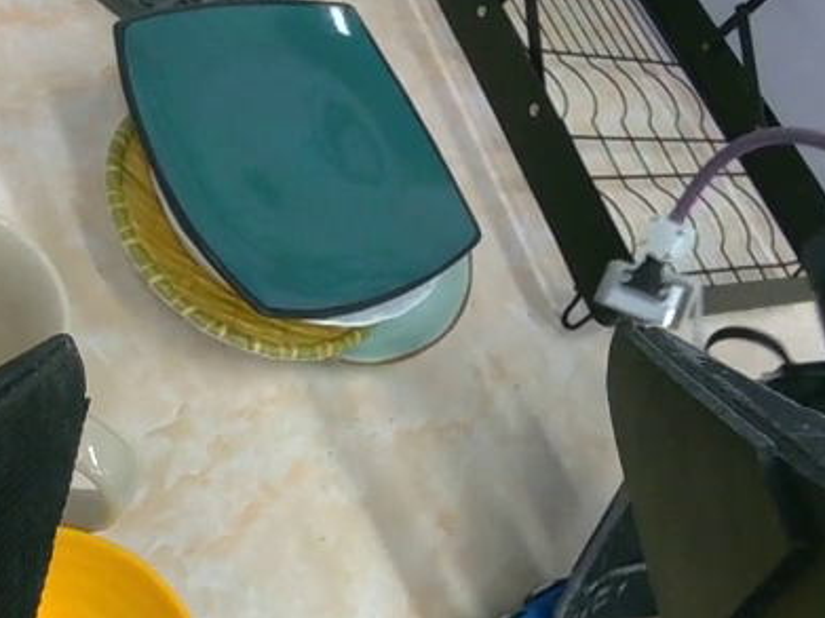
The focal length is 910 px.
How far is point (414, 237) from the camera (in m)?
0.502
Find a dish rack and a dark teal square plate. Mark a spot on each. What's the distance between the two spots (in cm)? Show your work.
Dish rack: pixel (619, 83), depth ≈ 80.0 cm
Dark teal square plate: pixel (307, 184), depth ≈ 48.2 cm
Gap in the image plane ≈ 27.7 cm
Depth gap = 80.0 - 48.2 = 31.8 cm
Total distance = sqrt(gap in the image plane^2 + depth gap^2) = sqrt(27.7^2 + 31.8^2) = 42.2 cm
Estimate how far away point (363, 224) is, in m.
0.490
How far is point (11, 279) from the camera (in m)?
0.318
